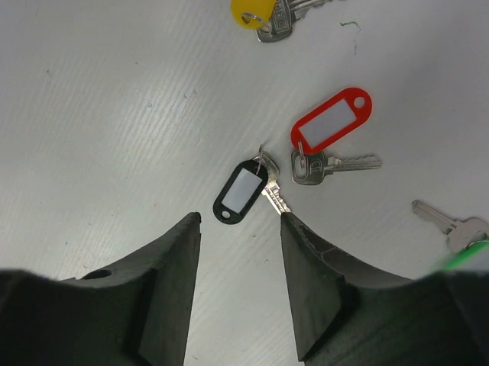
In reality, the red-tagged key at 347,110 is 22 mm wide.
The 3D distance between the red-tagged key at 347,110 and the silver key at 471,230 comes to 108 mm.
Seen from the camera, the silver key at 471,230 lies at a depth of 181 mm.
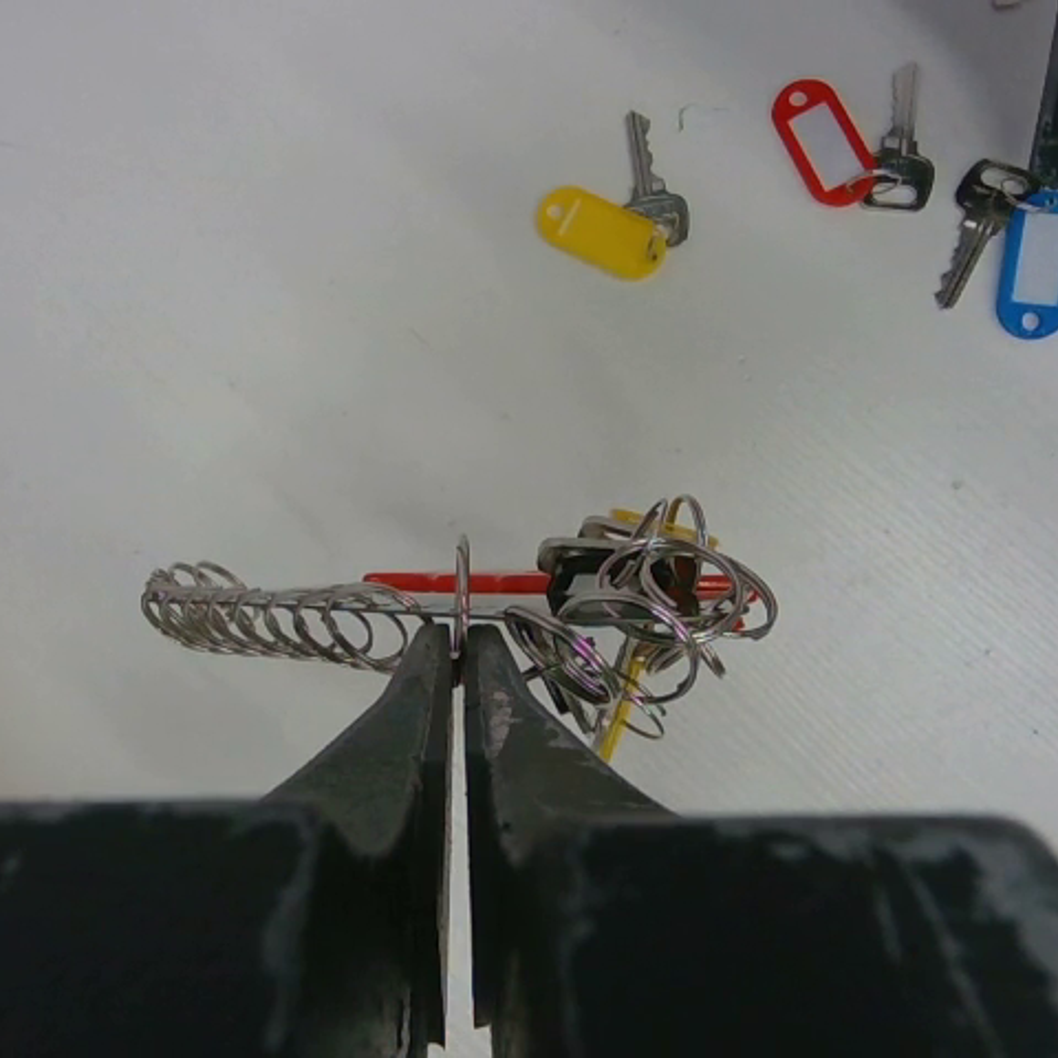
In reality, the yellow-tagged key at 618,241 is 22 mm wide.
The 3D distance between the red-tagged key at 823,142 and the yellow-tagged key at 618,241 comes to 78 mm.
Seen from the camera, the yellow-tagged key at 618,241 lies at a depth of 303 mm.
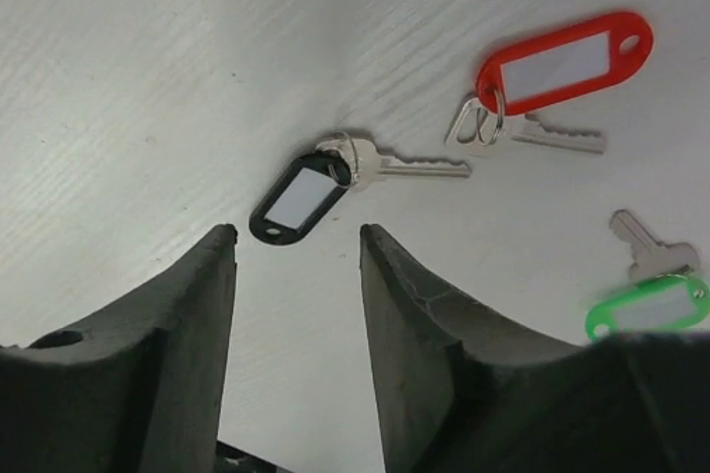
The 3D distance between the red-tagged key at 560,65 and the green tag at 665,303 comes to 128 mm.
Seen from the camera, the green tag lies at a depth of 219 mm.
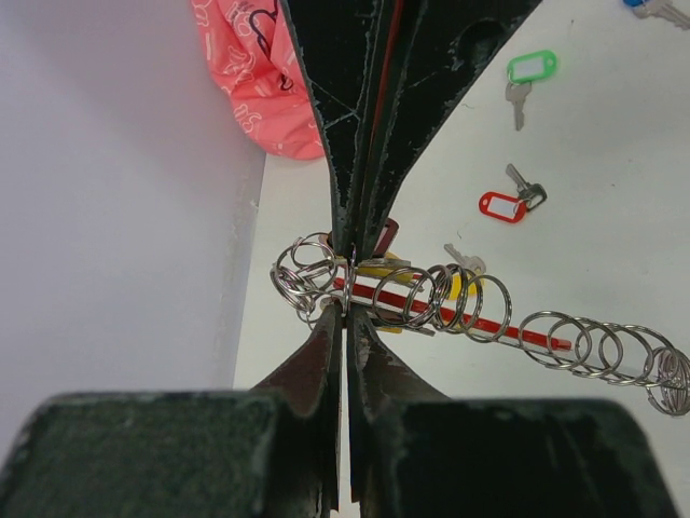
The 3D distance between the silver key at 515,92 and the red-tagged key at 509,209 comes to 116 mm.
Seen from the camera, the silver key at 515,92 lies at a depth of 395 mm.
